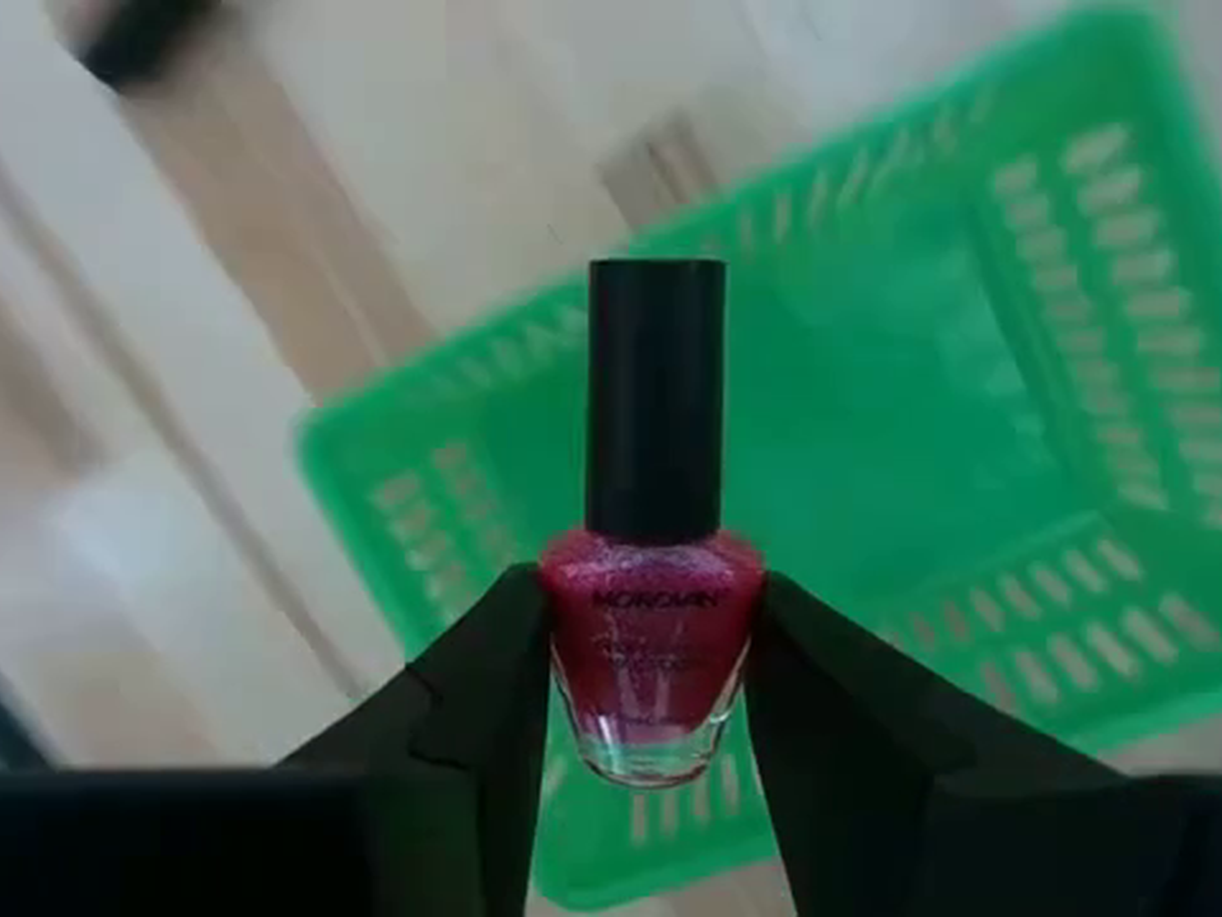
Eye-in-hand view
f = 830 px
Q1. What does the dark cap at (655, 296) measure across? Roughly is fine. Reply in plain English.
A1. The dark cap at (655, 296) has a width of 14 mm.

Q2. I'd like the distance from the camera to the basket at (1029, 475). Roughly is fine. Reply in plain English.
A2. The basket at (1029, 475) sits 185 mm from the camera.

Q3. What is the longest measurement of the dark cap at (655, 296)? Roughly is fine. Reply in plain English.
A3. Tip to tip, the dark cap at (655, 296) measures about 29 mm.

